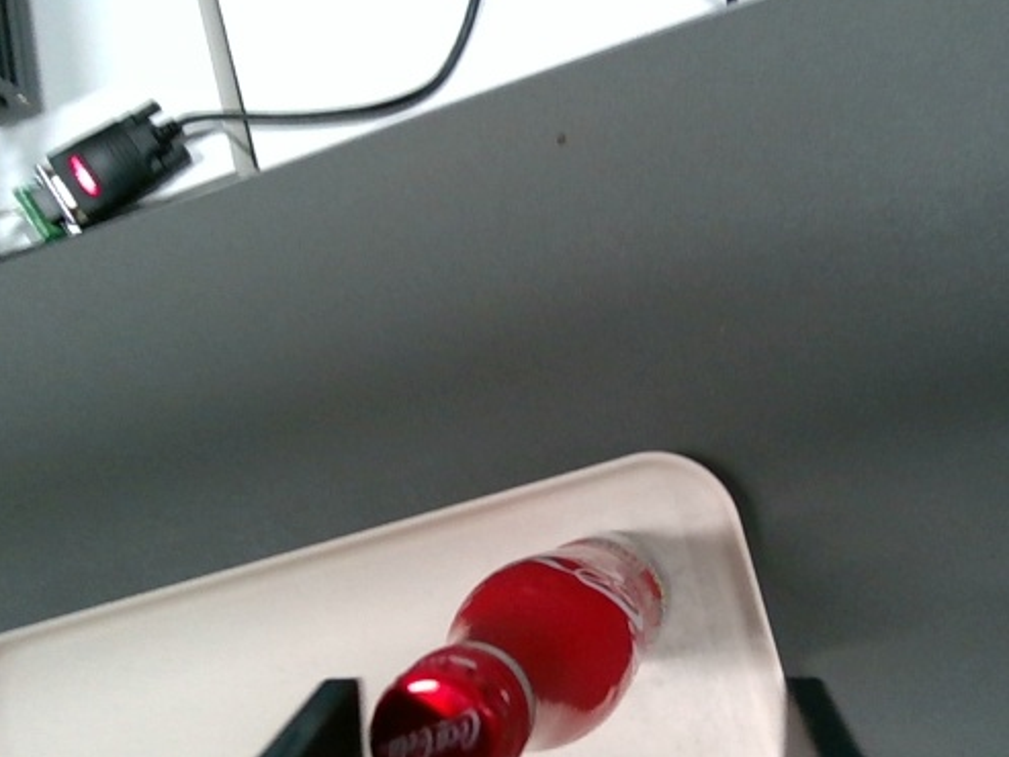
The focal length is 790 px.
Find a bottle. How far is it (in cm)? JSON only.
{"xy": [551, 633], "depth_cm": 18.0}
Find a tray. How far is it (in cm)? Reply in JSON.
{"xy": [86, 710], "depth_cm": 35.5}
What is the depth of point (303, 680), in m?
0.342
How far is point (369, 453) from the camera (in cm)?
34.6
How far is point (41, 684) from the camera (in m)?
0.359
